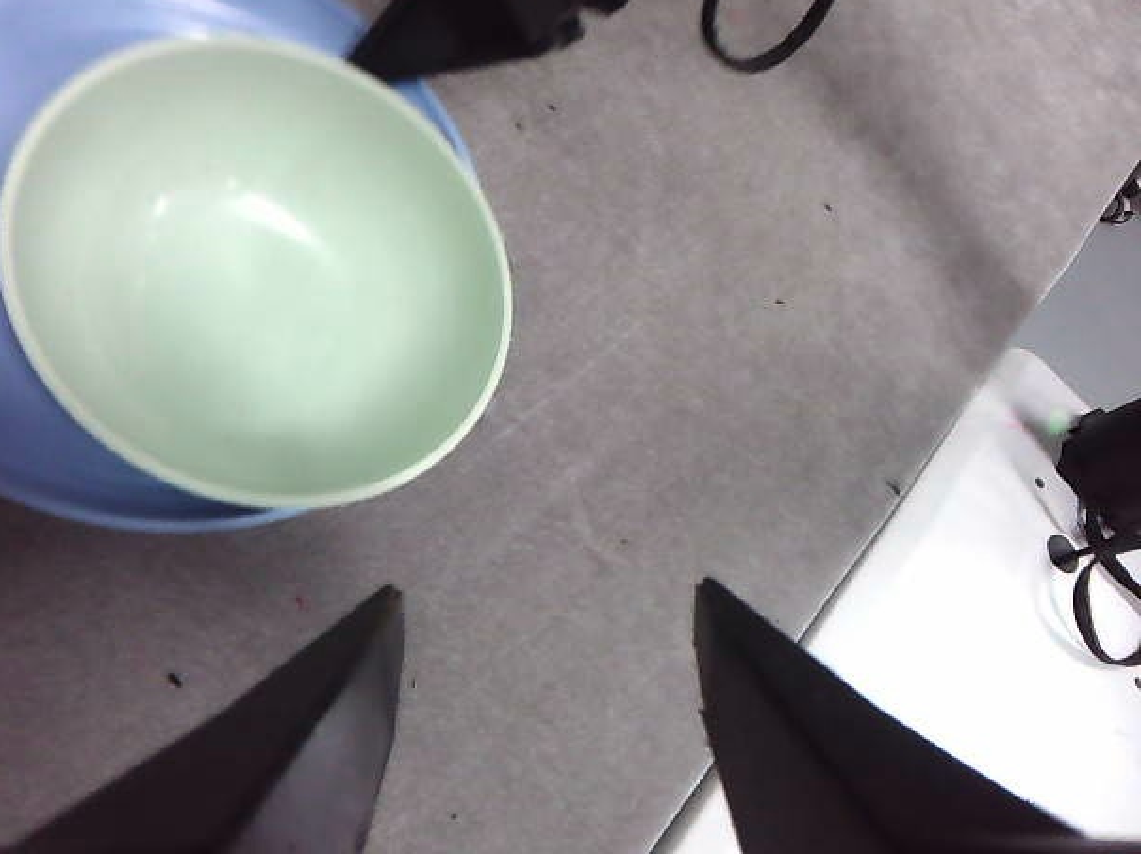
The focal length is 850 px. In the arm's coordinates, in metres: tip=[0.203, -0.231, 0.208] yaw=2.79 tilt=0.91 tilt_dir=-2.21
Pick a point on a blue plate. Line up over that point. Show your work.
Blue plate: at (29, 16)
Going straight down, the gripper lands at: (358, 757)
Gap right in the picture: about -0.135 m
Gap up in the picture: about 0.204 m
Picture right, in the arm's axes = (cos(yaw), sin(yaw)) = (cos(2.79), sin(2.79)) = (-0.939, 0.344)
Picture up, in the arm's axes = (-sin(yaw), cos(yaw)) = (-0.344, -0.939)
Move = gap right * picture right + gap up * picture up = -0.135 * (-0.939, 0.344) + 0.204 * (-0.344, -0.939) = (0.057, -0.238) m
New position = tip + move = (0.203, -0.231) + (0.057, -0.238) = (0.260, -0.469) m
Length of the move = sqrt(0.057^2 + (-0.238)^2) = 0.245 m
Lined up before moving (within 0.02 m)? 0.245 >= 0.02, so no
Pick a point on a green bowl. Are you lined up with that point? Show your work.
Green bowl: at (255, 264)
Going straight down, the gripper lands at: (358, 757)
Gap right in the picture: about -0.057 m
Gap up in the picture: about 0.146 m
Picture right, in the arm's axes = (cos(yaw), sin(yaw)) = (cos(2.79), sin(2.79)) = (-0.939, 0.344)
Picture up, in the arm's axes = (-sin(yaw), cos(yaw)) = (-0.344, -0.939)
Move = gap right * picture right + gap up * picture up = -0.057 * (-0.939, 0.344) + 0.146 * (-0.344, -0.939) = (0.003, -0.157) m
New position = tip + move = (0.203, -0.231) + (0.003, -0.157) = (0.206, -0.388) m
Length of the move = sqrt(0.003^2 + (-0.157)^2) = 0.157 m
Lined up (within 0.02 m)? 0.157 >= 0.02, so no
